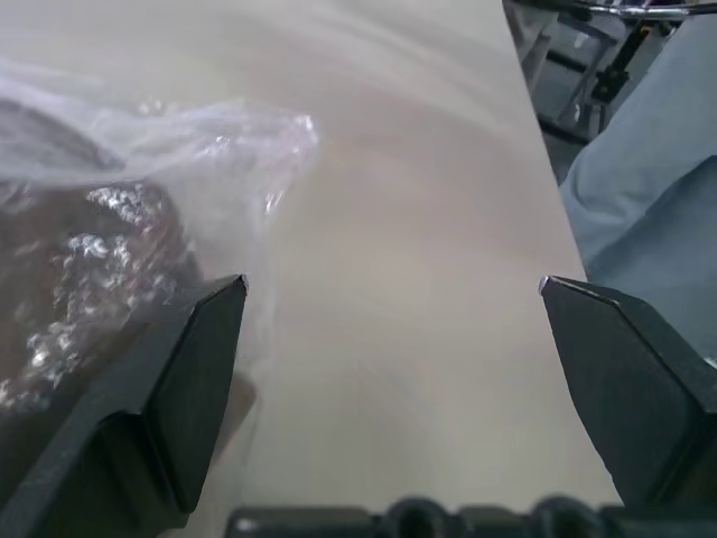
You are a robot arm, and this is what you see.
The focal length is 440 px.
Question: At what distance from the camera does pixel (438, 86) appear? [cm]
Answer: 27.9

Question: If I'm looking through this camera, how far away is pixel (378, 387)? [cm]
Answer: 12.9

Question: Along the viewing direction, how far away is pixel (197, 368)? [cm]
Answer: 7.2

Question: Need depth of pixel (681, 386) from the camera. [cm]
Answer: 6.2

Question: How far away from the viewer does pixel (574, 254) sit? [cm]
Answer: 19.8

Question: Need the farther of pixel (408, 66) and pixel (163, 396) from the camera.
Answer: pixel (408, 66)

